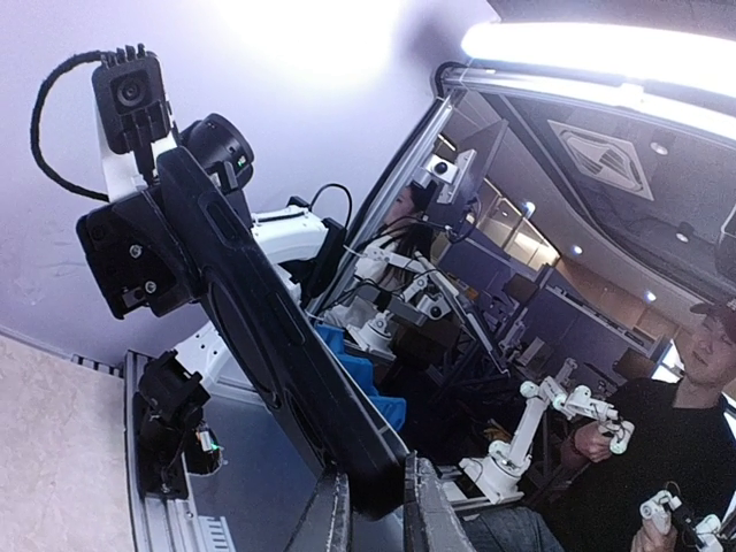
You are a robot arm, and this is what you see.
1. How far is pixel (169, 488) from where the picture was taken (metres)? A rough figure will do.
0.43 m.
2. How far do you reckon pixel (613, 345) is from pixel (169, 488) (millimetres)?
3301 mm.
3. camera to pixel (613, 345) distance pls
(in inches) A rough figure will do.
112 in.
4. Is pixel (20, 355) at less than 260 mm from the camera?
No.
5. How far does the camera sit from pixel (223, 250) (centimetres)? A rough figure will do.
11 cm.
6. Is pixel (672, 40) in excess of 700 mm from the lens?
No.
